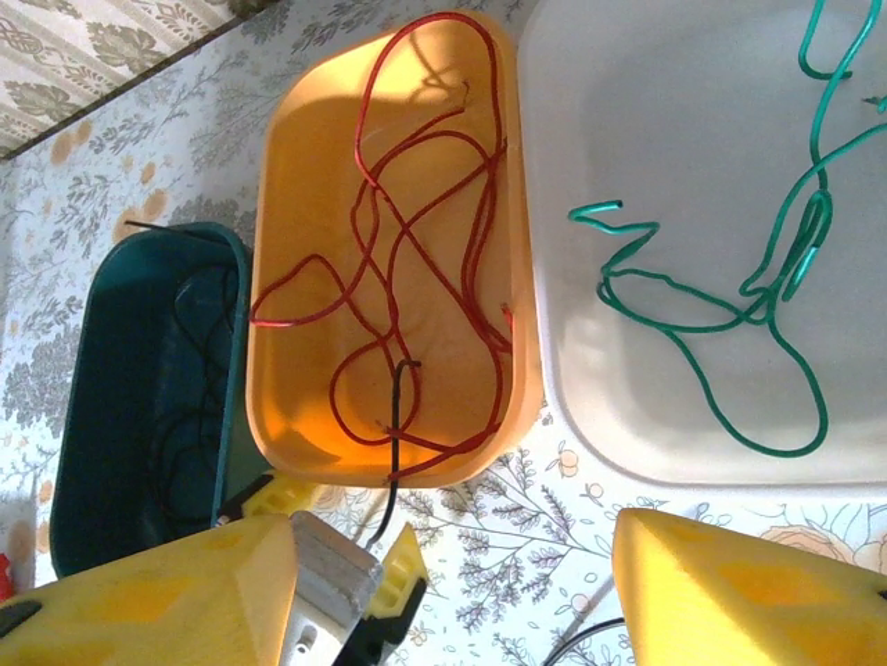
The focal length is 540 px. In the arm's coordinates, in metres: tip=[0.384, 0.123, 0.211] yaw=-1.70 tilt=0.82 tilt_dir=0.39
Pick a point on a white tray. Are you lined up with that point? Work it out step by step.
White tray: pixel (653, 125)
Where the gripper would land if lowered vertically: (639, 491)
Error right in the picture ≈ 0.027 m
Error up in the picture ≈ 0.185 m
Picture right, in the arm's axes = (cos(yaw), sin(yaw)) = (cos(-1.70), sin(-1.70)) = (-0.129, -0.992)
Picture up, in the arm's axes = (-sin(yaw), cos(yaw)) = (0.992, -0.129)
Move = error right * picture right + error up * picture up = 0.027 * (-0.129, -0.992) + 0.185 * (0.992, -0.129) = (0.180, -0.051) m
Goal = tip + move = (0.384, 0.123) + (0.180, -0.051) = (0.564, 0.072) m
Length of the move = sqrt(0.180^2 + (-0.051)^2) = 0.187 m
Lined up (within 0.02 m)? 0.187 >= 0.02, so no
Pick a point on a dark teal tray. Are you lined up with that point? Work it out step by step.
Dark teal tray: pixel (125, 361)
Where the gripper would land if lowered vertically: (639, 491)
Error right in the picture ≈ -0.354 m
Error up in the picture ≈ 0.095 m
Picture right, in the arm's axes = (cos(yaw), sin(yaw)) = (cos(-1.70), sin(-1.70)) = (-0.129, -0.992)
Picture up, in the arm's axes = (-sin(yaw), cos(yaw)) = (0.992, -0.129)
Move = error right * picture right + error up * picture up = -0.354 * (-0.129, -0.992) + 0.095 * (0.992, -0.129) = (0.140, 0.339) m
Goal = tip + move = (0.384, 0.123) + (0.140, 0.339) = (0.524, 0.462) m
Length of the move = sqrt(0.140^2 + 0.339^2) = 0.367 m
Lined up (within 0.02 m)? 0.367 >= 0.02, so no
